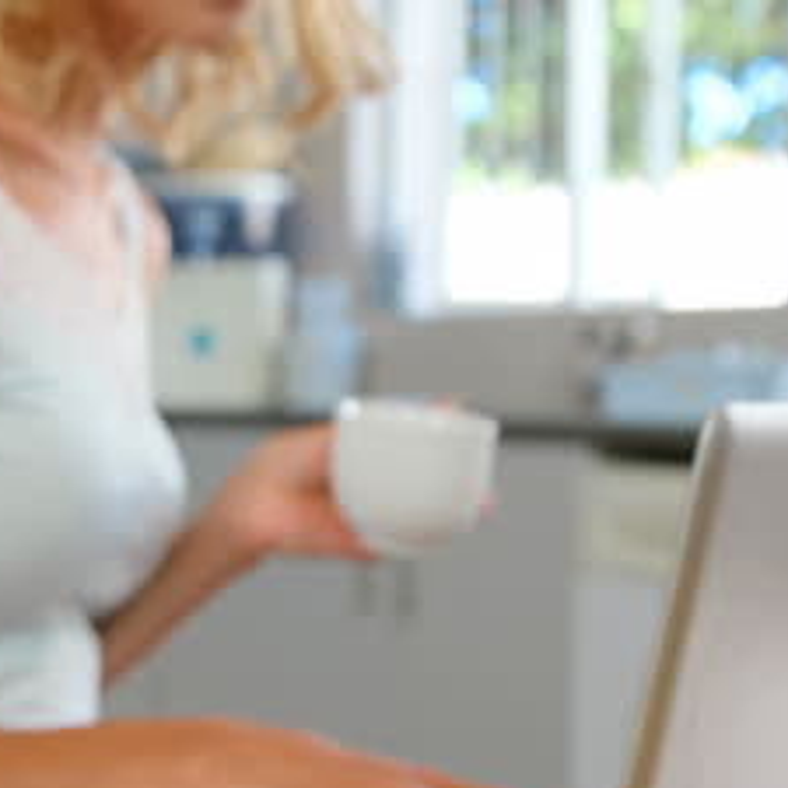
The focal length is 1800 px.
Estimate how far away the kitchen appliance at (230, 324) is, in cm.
360.5
